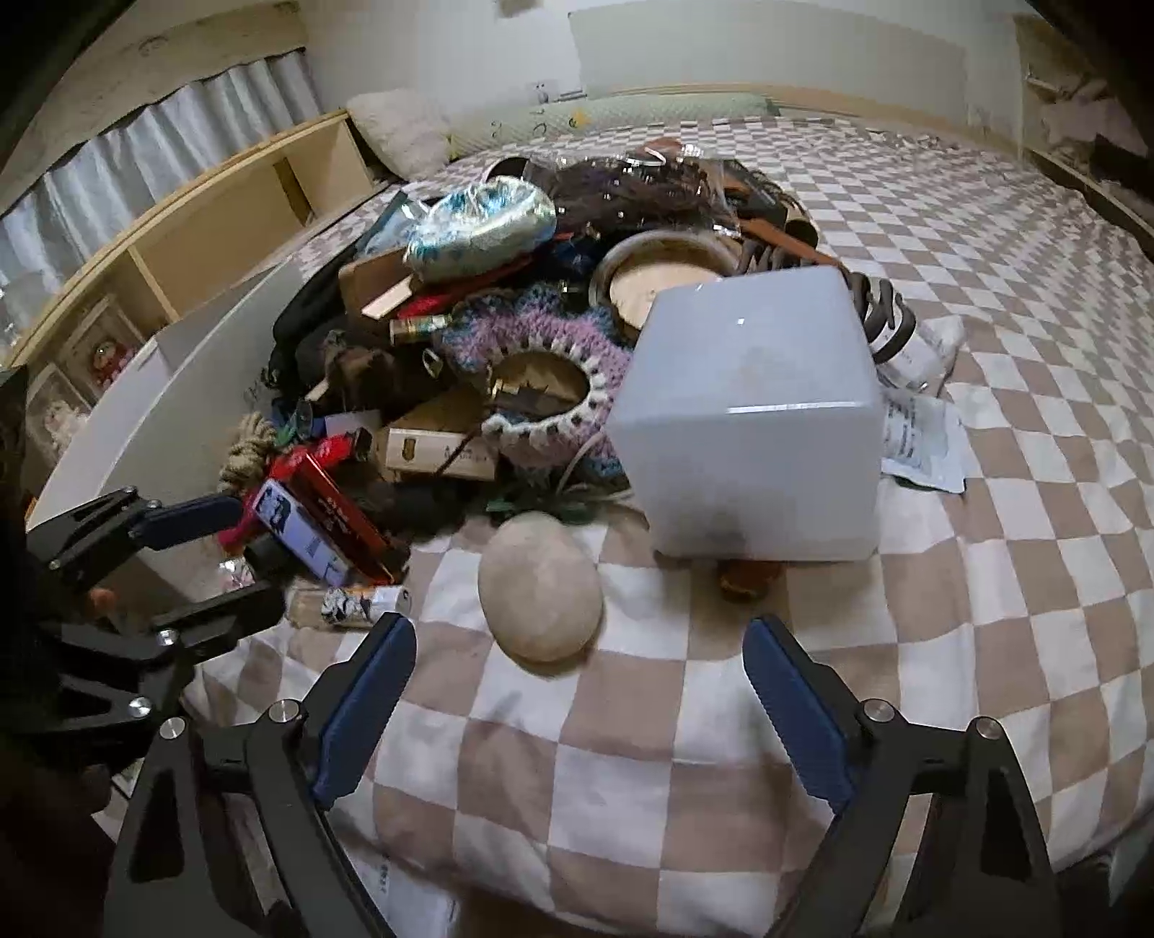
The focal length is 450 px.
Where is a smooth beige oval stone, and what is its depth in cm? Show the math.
Location: (539, 589)
Edge pixels: (484, 618), (595, 562)
Apparent size = sqrt((595 - 484)**2 + (618 - 562)**2) = 124 px
True size ~ 4.8 cm
Depth = focal length * true size / apparent size = 450 * 4.8 / 124 = 17.4 cm
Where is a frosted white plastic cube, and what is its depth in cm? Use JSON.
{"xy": [750, 418], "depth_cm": 11.3}
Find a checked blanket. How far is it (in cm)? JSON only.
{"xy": [721, 729], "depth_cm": 12.7}
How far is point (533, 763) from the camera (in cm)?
13.5
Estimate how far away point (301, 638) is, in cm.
18.8
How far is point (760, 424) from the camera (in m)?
0.112
